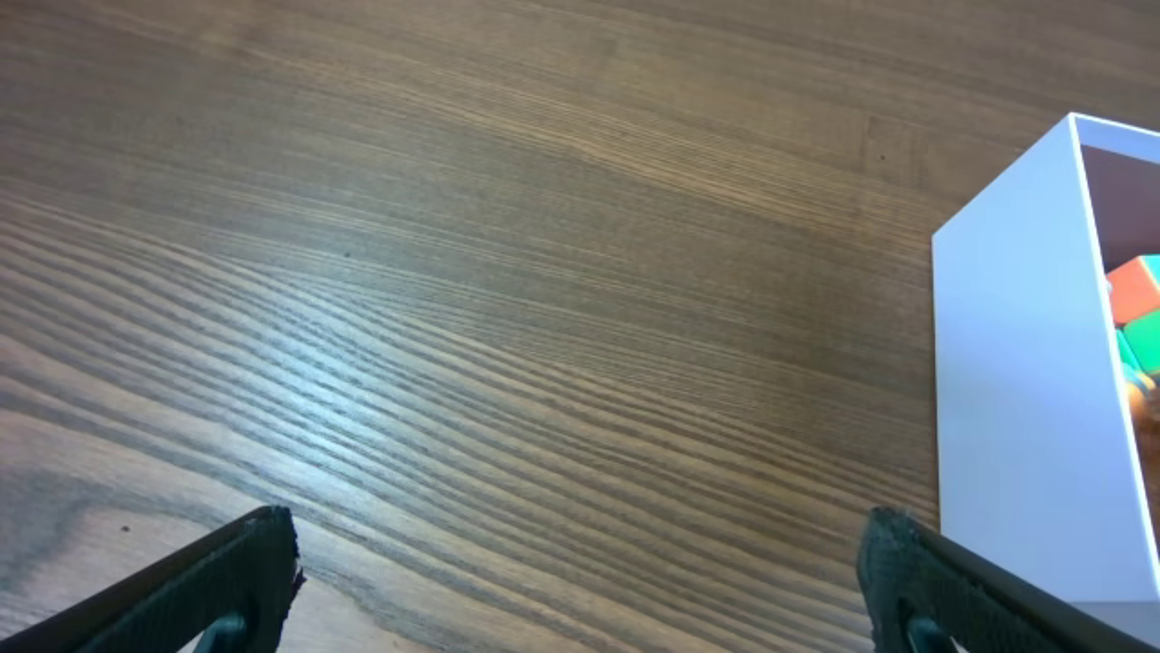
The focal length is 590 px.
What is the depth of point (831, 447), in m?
0.27
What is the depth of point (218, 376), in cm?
25.4
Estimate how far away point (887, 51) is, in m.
0.39
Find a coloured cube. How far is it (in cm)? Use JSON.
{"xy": [1133, 278], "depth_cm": 26.4}
